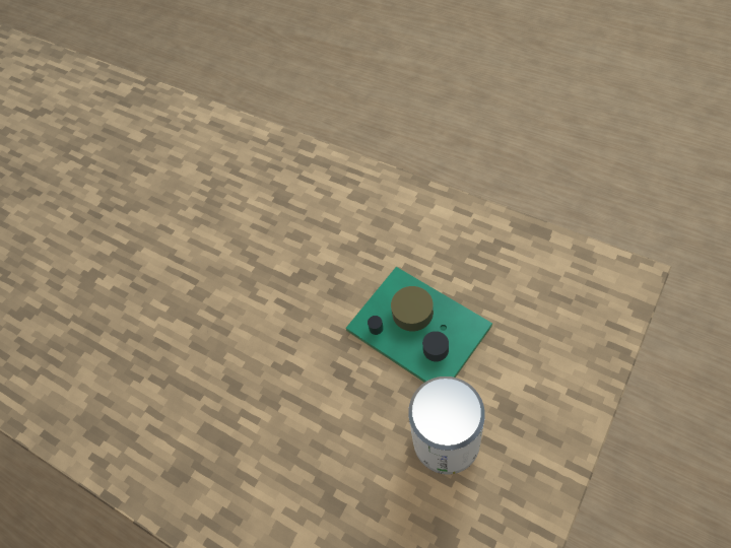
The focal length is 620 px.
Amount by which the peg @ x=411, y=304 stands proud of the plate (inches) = 1
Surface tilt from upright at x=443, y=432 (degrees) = 90
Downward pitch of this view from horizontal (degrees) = 59
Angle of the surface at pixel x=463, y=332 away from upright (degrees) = 90
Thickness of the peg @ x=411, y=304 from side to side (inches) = 2
